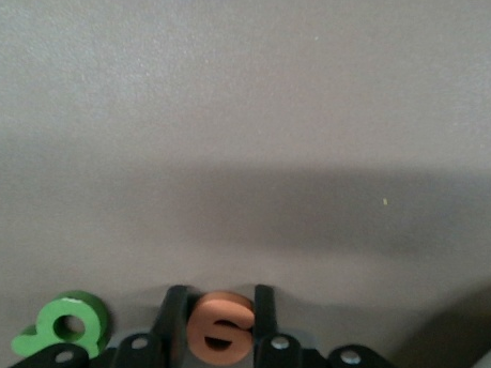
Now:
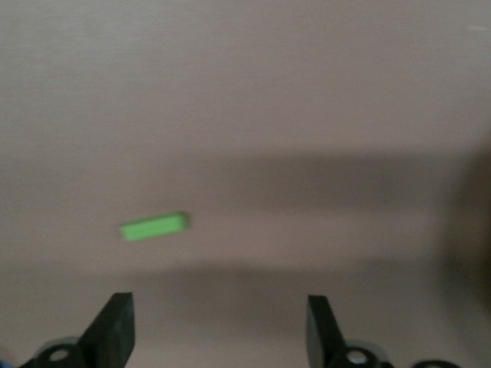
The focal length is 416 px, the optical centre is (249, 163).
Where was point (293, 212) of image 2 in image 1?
out of view
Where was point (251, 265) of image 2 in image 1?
out of view
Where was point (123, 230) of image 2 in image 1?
out of view
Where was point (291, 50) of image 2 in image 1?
[144, 214]
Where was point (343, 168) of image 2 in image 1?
out of view
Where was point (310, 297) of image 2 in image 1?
on the gripper
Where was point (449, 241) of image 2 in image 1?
out of view
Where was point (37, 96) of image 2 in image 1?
out of view
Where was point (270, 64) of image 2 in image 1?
[114, 229]
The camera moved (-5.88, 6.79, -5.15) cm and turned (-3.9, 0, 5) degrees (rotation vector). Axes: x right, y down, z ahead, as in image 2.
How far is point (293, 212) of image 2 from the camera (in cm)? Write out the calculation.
In image 1: out of view, so can't triangulate
Depth by eye ≈ 22.0 cm
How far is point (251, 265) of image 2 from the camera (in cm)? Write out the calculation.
In image 1: out of view, so can't triangulate
Depth by eye ≈ 22.4 cm
